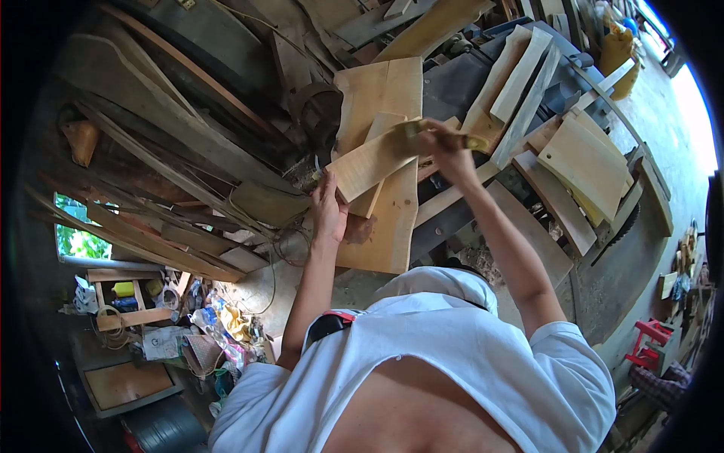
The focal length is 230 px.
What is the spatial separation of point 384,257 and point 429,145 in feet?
0.825

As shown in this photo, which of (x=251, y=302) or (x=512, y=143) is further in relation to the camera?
(x=251, y=302)

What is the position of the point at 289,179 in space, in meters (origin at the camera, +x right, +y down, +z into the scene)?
(-0.553, -0.344, 1.525)

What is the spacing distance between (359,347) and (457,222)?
1.304ft

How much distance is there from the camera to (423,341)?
0.629ft

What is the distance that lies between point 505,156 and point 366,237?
15.06 inches

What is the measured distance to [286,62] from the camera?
2.950ft

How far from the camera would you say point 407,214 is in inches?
19.60

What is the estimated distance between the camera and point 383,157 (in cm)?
44.4

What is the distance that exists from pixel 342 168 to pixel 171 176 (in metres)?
1.109

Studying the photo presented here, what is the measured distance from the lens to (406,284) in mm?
410

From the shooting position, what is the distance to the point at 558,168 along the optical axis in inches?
14.43

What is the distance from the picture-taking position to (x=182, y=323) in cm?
166.0

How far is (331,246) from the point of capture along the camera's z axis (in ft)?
1.266

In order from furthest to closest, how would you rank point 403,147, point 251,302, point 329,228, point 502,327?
point 251,302 > point 403,147 > point 329,228 > point 502,327

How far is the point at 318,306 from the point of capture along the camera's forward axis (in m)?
0.368

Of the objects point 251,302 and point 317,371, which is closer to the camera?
point 317,371

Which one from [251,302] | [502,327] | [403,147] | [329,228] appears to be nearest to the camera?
[502,327]

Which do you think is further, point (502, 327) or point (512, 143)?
point (512, 143)

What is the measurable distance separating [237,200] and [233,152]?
0.968 feet

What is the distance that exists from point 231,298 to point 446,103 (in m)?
1.984

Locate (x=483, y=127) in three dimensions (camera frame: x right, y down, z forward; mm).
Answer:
(278, -246, 476)

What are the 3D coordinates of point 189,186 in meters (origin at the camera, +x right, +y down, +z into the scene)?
(-0.977, -0.232, 0.970)
